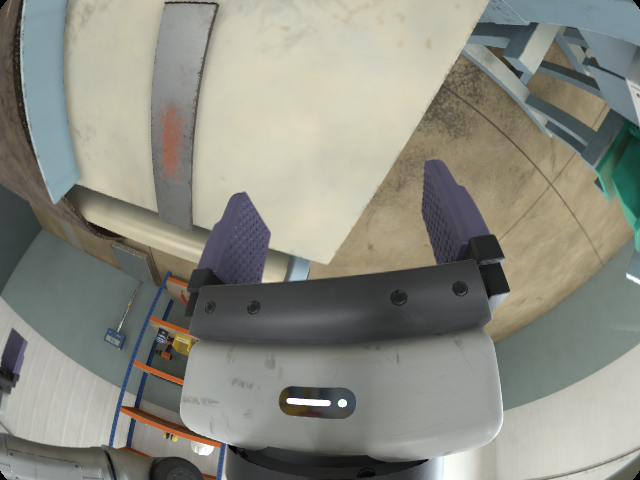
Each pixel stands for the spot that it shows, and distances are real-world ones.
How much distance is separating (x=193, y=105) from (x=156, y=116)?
0.175 feet

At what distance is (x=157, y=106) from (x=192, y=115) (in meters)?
0.05

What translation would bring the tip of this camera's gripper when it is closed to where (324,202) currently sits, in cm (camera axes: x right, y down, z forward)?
(-0.4, -2.3, 15.2)

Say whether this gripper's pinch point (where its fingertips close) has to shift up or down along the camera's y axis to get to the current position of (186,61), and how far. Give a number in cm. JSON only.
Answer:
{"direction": "up", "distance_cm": 14.8}

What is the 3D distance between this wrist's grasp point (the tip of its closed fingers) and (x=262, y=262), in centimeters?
5.6

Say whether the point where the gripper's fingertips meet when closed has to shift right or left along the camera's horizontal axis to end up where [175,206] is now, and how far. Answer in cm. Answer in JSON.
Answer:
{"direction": "left", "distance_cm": 21.3}

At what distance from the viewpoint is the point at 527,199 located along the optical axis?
1.10 m

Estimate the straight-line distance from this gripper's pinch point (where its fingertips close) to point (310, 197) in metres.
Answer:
0.15

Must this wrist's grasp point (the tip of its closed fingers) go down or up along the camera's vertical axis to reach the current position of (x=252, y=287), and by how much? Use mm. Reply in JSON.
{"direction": "down", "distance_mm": 37}

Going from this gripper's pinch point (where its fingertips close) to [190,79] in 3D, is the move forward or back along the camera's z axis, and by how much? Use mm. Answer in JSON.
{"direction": "forward", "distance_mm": 41}

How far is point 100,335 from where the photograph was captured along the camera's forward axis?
5.070 feet

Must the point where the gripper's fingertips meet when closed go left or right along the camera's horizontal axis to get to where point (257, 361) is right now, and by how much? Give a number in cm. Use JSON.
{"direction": "left", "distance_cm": 2.7}

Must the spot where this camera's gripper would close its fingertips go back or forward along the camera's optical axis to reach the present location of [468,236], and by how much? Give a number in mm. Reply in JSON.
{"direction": "back", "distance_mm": 57}

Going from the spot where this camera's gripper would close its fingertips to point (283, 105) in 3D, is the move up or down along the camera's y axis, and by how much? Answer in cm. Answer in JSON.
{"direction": "up", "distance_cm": 10.6}

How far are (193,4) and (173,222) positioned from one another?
29.1cm

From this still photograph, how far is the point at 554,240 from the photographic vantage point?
51.53 inches

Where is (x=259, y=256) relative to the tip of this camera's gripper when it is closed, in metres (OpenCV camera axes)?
(-0.044, 0.031, 0.003)

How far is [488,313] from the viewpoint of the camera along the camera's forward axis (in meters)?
0.05

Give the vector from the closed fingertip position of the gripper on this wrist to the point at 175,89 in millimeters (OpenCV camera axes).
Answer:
(-156, -131, 47)

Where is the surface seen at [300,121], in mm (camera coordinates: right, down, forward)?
(-19, -115, 211)
